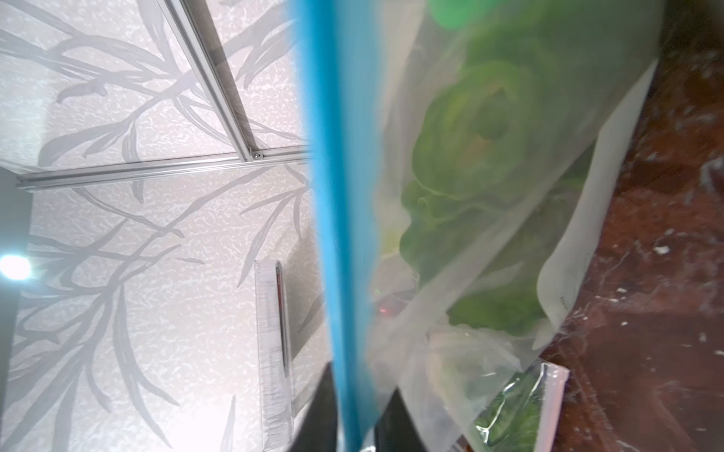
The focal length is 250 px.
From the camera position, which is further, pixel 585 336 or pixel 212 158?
pixel 212 158

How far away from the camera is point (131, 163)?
684 mm

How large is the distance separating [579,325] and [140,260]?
87.2cm

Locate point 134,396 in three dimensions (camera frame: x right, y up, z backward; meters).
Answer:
(-0.503, -0.360, -0.579)

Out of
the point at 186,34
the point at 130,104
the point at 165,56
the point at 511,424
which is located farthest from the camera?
the point at 130,104

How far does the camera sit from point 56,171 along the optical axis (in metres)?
0.657

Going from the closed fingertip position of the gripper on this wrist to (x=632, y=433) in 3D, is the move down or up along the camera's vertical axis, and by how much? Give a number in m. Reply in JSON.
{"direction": "down", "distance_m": 0.109}

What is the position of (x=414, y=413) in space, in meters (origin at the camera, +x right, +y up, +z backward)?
(0.058, -0.166, -0.242)

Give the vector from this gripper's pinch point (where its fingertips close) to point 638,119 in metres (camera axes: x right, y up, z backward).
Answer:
(0.201, 0.122, -0.084)

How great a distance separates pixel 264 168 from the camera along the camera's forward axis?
0.759m

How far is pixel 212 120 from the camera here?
0.603 metres

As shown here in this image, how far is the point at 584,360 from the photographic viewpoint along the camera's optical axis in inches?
9.51

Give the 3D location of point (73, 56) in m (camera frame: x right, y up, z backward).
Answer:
(-0.471, 0.268, -0.425)

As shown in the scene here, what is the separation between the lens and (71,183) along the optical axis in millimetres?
672

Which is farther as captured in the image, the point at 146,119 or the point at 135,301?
the point at 135,301

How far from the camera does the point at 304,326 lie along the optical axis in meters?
0.664

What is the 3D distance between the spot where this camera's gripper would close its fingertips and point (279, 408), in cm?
55.7

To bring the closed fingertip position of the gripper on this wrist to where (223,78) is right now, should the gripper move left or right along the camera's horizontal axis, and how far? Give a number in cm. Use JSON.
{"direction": "left", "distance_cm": 26.4}

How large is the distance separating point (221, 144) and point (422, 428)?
72.2cm

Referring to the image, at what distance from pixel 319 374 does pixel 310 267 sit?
252mm

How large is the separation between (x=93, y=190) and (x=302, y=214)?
561mm

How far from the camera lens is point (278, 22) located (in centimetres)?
43.5

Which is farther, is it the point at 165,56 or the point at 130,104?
the point at 130,104

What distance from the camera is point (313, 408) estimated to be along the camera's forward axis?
70 mm

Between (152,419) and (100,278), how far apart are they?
34.4cm

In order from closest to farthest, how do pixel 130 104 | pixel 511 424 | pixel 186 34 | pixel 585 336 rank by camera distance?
pixel 585 336 → pixel 511 424 → pixel 186 34 → pixel 130 104

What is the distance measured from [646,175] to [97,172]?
1.024 meters
